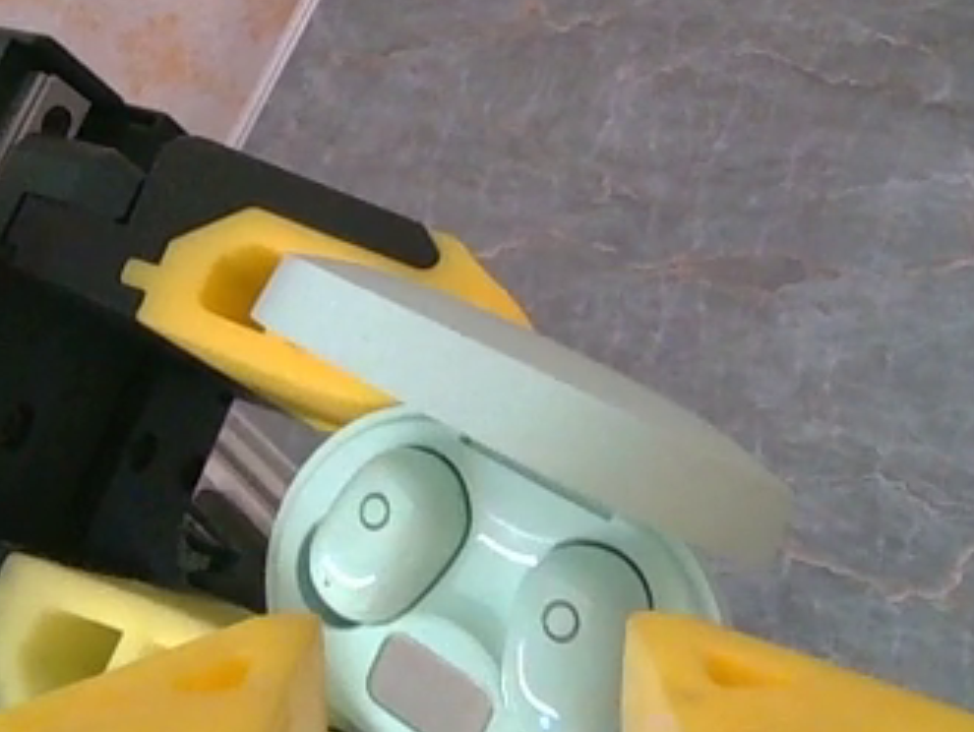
Question: Work out how long the earbud located at <391, 529> is. Answer in centimeters. Reply in plain English.
Answer: Probably 2.2 centimeters.

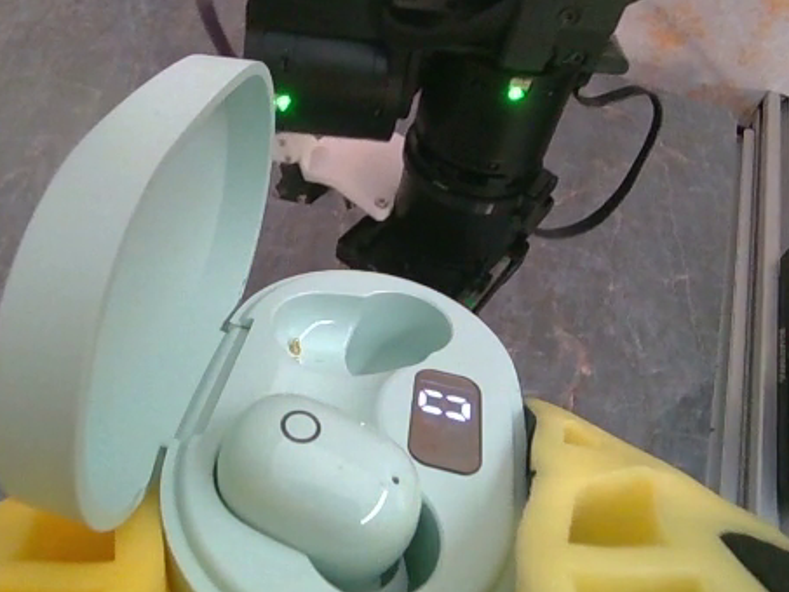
Question: Work out how long the whitish earbud located at <314, 479> is. Answer in centimeters. Reply in plain English.
Answer: Probably 2.1 centimeters.

